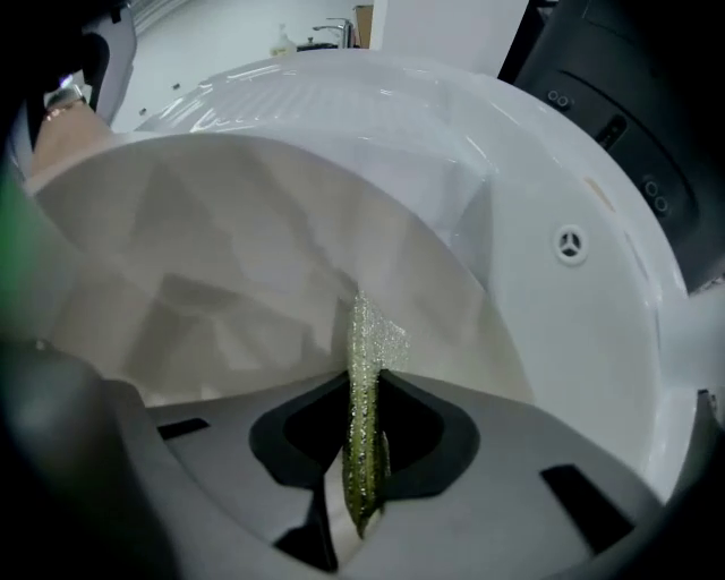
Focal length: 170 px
[INFO] the surface at (358, 130) or the surface at (463, 356) in front: The surface at (358, 130)
[INFO] the surface at (467, 172) z-depth: 5.3 inches
[INFO] the surface at (478, 181) depth from viewpoint: 5.3 inches
[INFO] the surface at (433, 306) to the surface at (358, 130) dist: 6.6 inches
[INFO] the surface at (363, 129) distance from lens: 4.4 inches
